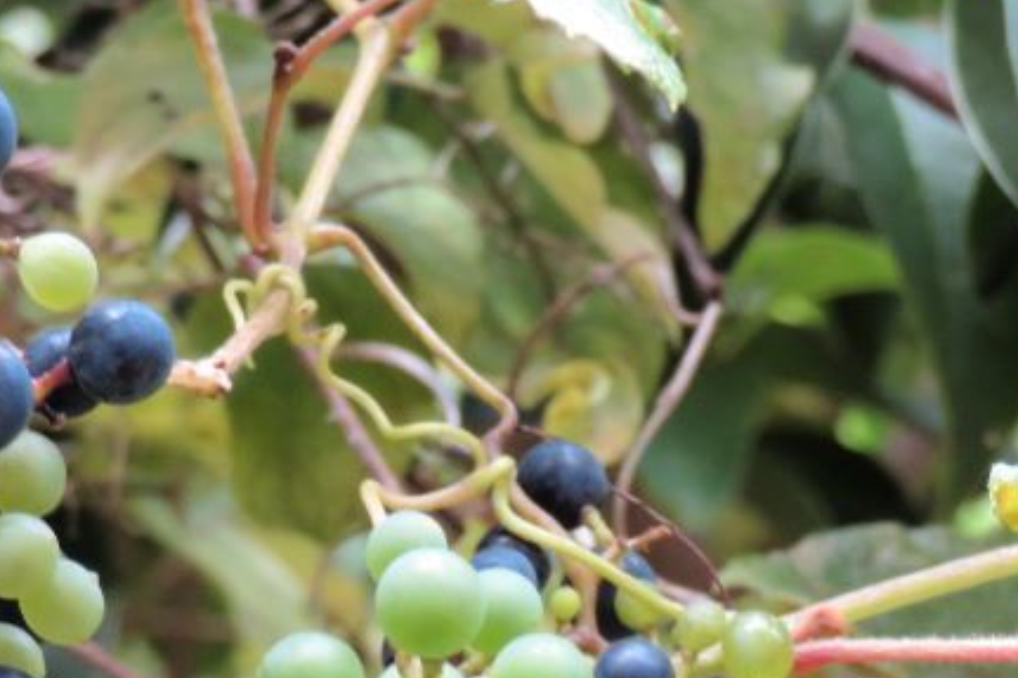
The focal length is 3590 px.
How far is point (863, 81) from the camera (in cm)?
45.8
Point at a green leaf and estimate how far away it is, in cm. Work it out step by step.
Location: (953, 263)
Endpoints: (853, 74), (1009, 424)
Apparent size = √((1009 - 853)² + (424 - 74)²) = 383 px
Physical size ≈ 4.6 cm
Distance = focal length · physical size / apparent size = 3590 · 4.6 / 383 = 43.1 cm
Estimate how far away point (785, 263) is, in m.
0.493
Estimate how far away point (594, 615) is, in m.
0.320
